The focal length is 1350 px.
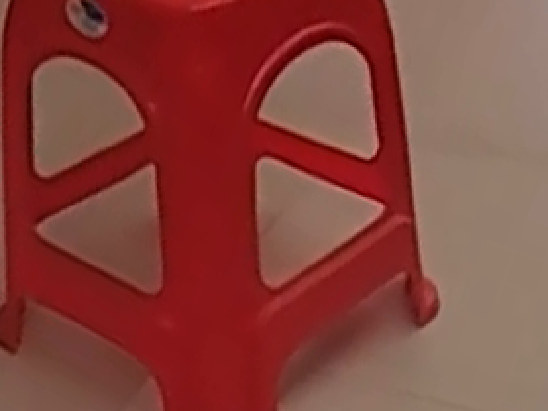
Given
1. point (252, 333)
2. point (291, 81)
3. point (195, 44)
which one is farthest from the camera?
point (291, 81)

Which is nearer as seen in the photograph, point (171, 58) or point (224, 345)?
point (171, 58)

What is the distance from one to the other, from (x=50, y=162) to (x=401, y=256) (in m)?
0.419

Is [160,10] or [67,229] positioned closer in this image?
[160,10]

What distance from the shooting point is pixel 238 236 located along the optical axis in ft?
4.553

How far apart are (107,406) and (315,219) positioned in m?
0.402

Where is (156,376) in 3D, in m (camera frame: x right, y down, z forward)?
(-0.123, 0.178, 1.429)

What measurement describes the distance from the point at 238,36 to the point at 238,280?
0.893 feet

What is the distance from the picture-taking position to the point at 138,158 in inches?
55.16

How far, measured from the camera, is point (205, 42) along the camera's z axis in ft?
4.001

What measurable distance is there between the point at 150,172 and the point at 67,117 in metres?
0.153

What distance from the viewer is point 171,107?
1.253m

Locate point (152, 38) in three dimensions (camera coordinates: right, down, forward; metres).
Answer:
(-0.111, -0.152, 1.233)

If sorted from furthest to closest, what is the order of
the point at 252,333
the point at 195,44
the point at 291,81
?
1. the point at 291,81
2. the point at 252,333
3. the point at 195,44

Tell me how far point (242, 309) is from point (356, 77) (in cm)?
29.9

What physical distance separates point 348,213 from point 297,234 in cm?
9.9

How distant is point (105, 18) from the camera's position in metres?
1.274

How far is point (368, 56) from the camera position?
4.625 ft

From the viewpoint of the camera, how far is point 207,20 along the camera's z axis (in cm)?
120.9

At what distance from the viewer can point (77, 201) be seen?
146.7cm

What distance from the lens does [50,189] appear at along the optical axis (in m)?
1.491

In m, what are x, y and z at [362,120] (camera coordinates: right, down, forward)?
(0.102, -0.098, 1.557)

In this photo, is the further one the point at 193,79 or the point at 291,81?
the point at 291,81
